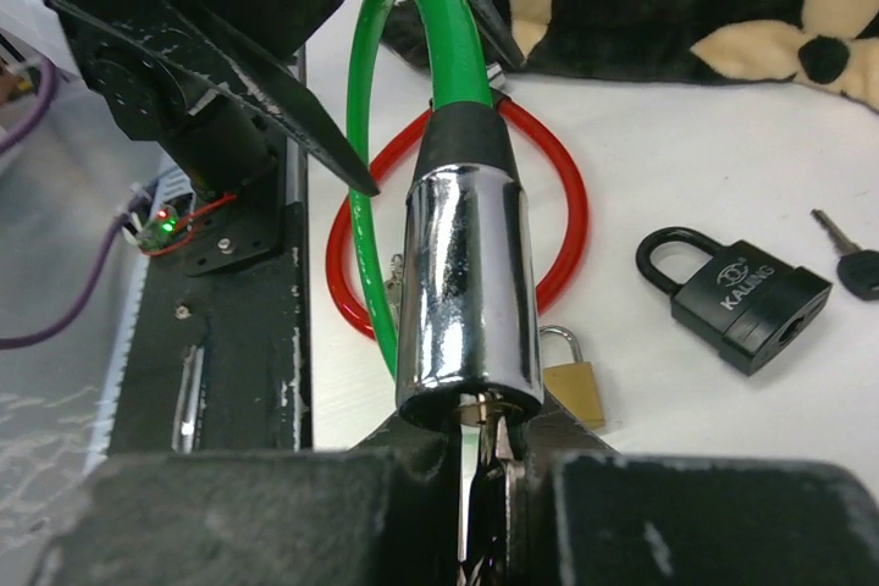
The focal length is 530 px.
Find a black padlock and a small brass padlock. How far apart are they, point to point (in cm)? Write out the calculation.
Black padlock: pixel (748, 302), depth ≈ 23.9 cm
Small brass padlock: pixel (569, 379), depth ≈ 25.1 cm
Gap across the image ≈ 8.8 cm
Depth gap = 25.1 - 23.9 = 1.2 cm
Total distance = √(gap across the image² + depth gap²) = √(8.8² + 1.2²) = 8.9 cm
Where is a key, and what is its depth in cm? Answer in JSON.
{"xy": [871, 275], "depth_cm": 25.6}
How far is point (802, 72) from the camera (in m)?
0.344
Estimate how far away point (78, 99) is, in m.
0.574
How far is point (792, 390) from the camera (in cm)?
23.8
